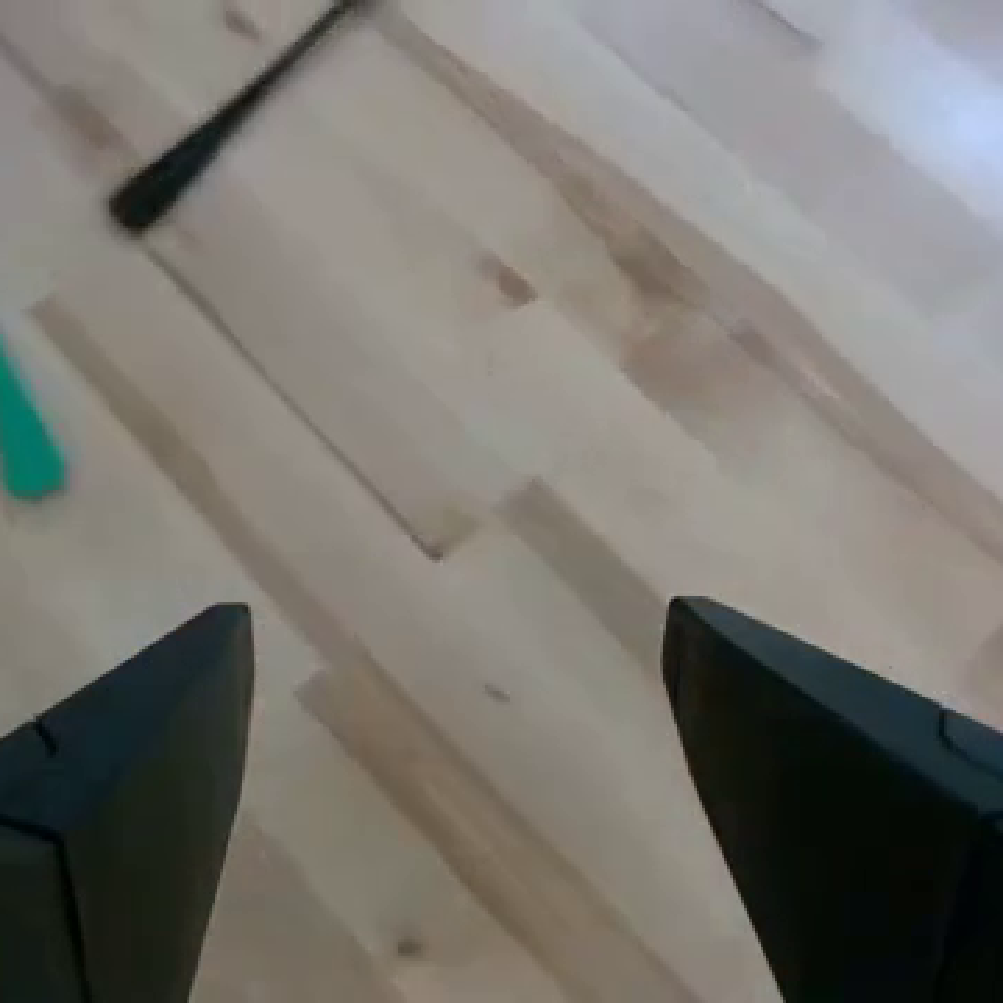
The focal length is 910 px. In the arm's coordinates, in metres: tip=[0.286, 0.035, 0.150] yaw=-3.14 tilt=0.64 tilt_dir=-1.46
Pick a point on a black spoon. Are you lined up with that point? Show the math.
Black spoon: at (149, 196)
Spot straight below the gripper: (474, 713)
Gap right in the picture ≈ -0.108 m
Gap up in the picture ≈ 0.173 m
Picture right, in the arm's axes = (cos(yaw), sin(yaw)) = (cos(-3.14), sin(-3.14)) = (-1.000, -0.002)
Picture up, in the arm's axes = (-sin(yaw), cos(yaw)) = (0.002, -1.000)
Move = gap right × picture right + gap up × picture up = -0.108 × (-1.000, -0.002) + 0.173 × (0.002, -1.000) = (0.108, -0.173) m
New position = tip + move = (0.286, 0.035) + (0.108, -0.173) = (0.394, -0.138) m
Distance to move = √(0.108² + (-0.173)²) = 0.204 m
Lined up (within 0.02 m)? 0.204 ≥ 0.02, so no
